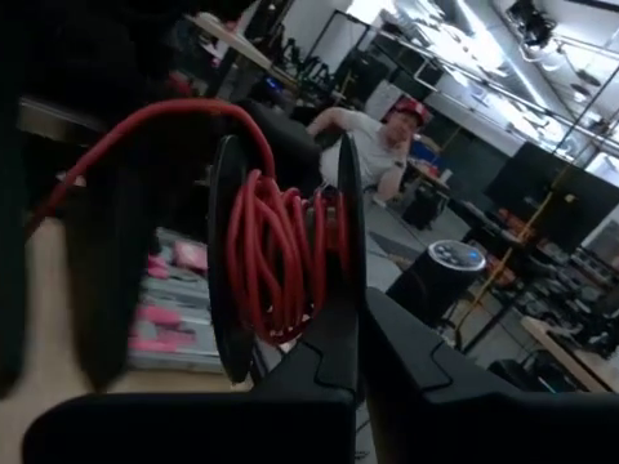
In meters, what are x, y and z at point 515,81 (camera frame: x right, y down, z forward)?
(2.442, -1.784, 4.907)

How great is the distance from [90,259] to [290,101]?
444.1 centimetres

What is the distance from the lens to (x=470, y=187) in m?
5.163

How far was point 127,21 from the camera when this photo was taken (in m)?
0.131

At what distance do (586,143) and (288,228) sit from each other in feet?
17.916

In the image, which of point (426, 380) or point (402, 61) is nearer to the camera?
point (426, 380)

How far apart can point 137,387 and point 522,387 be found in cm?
176.6

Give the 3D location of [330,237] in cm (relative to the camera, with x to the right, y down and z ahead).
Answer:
(0.6, 0.2, 11.3)

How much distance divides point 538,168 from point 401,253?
2.120m

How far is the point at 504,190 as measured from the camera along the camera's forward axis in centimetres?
255.5

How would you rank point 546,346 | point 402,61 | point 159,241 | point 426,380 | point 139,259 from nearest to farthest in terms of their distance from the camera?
point 426,380 < point 139,259 < point 159,241 < point 546,346 < point 402,61

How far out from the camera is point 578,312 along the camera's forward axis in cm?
224.9

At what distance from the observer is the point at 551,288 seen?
2.373 meters

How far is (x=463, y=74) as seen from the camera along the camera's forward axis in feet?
16.775

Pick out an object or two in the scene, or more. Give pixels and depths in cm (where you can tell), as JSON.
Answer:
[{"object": "red wire", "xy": [275, 264]}, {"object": "small black spool", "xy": [346, 245], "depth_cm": 10.8}]

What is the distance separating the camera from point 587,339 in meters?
2.195

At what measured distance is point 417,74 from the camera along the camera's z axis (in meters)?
5.280

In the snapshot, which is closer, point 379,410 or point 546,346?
point 379,410
